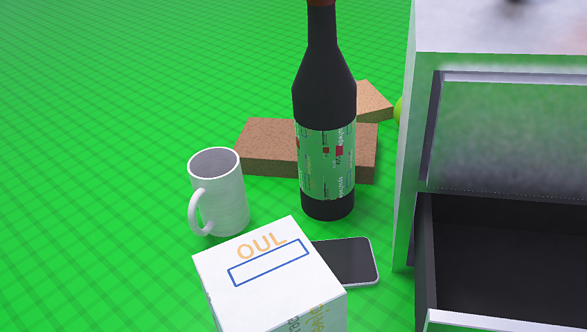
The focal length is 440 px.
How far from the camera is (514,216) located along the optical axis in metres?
0.523

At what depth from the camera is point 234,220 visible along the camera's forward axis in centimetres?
57.4

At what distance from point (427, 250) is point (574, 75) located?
31.5 cm

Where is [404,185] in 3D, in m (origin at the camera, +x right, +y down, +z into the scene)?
(0.110, 0.019, 0.433)

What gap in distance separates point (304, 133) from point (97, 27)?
992 millimetres

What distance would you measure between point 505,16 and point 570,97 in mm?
100

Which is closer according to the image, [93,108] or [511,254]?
[511,254]

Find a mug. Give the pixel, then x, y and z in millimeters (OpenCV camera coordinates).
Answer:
(217, 193), at (-93, 34, 537)

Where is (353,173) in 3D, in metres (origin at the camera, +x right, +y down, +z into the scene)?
(0.078, 0.009, 0.568)

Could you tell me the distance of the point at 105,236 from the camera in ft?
1.978

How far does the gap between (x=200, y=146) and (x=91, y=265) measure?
26.9cm

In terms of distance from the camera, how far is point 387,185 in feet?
2.111

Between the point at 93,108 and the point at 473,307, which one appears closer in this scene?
the point at 473,307

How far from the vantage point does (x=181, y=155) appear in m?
0.736

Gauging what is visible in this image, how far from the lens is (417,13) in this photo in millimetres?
406

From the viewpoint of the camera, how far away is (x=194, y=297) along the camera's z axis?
0.515 meters

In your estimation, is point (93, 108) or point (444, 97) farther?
point (93, 108)

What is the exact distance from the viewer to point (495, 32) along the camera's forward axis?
363mm
